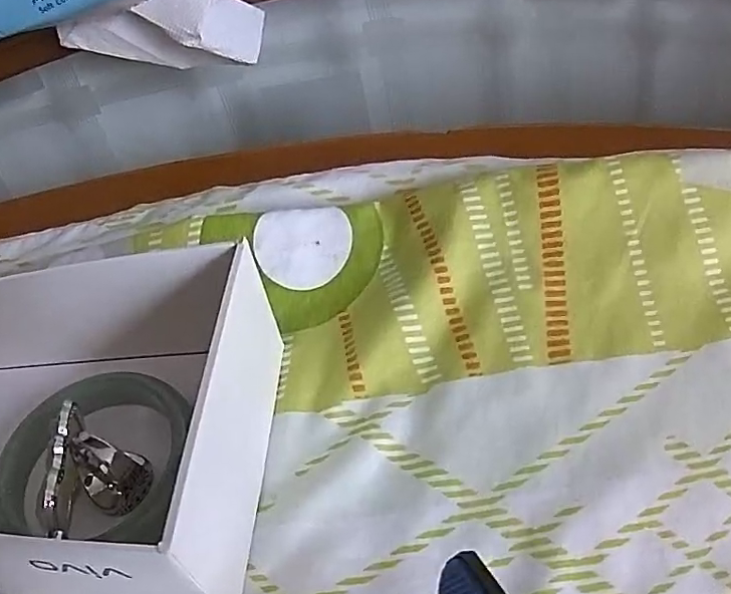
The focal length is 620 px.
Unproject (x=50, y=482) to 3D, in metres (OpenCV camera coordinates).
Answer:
(-0.086, 0.050, 0.149)

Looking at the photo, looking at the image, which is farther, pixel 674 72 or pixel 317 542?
pixel 674 72

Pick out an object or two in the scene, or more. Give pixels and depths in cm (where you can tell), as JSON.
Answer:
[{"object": "white box", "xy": [211, 544], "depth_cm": 12.5}, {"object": "green bangle", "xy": [100, 459]}]

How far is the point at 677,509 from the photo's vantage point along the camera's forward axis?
0.142 meters

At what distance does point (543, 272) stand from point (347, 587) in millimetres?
114

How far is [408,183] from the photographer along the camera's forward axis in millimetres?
237

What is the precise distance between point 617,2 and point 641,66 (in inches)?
1.73

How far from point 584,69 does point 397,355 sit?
257 millimetres

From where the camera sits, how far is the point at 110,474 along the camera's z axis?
0.151 m

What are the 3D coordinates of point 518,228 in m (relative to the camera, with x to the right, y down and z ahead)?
(0.052, -0.024, 0.204)

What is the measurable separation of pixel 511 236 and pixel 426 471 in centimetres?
8.5

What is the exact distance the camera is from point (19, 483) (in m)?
0.167

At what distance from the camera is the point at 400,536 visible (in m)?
0.149

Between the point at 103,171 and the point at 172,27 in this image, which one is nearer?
the point at 172,27

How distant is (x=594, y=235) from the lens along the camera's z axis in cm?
19.7

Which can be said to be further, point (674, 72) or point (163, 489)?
point (674, 72)

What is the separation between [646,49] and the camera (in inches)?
12.97

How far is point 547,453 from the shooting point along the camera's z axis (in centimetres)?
16.0
